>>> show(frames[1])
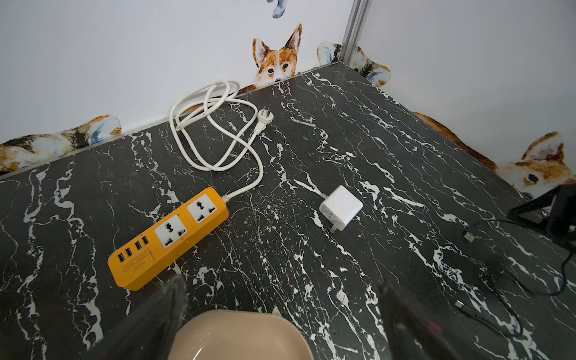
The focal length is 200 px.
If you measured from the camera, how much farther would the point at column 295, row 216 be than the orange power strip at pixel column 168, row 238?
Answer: 63 mm
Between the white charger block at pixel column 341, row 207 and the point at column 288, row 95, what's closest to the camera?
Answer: the white charger block at pixel column 341, row 207
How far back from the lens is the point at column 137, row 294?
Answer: 267 mm
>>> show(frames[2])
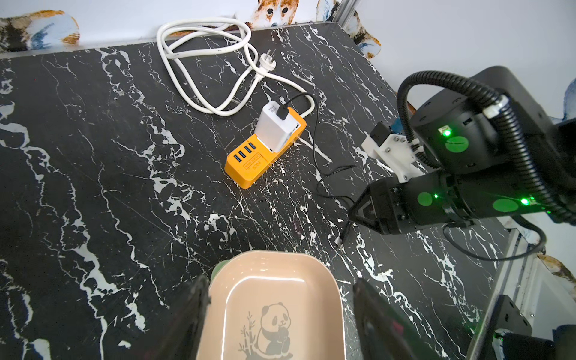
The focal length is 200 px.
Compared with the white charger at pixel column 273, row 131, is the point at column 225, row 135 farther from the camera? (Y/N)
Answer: Y
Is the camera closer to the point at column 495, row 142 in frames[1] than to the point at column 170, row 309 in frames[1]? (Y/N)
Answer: N
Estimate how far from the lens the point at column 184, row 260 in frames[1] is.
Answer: 292 mm
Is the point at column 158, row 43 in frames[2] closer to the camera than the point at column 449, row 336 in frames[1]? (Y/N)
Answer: N
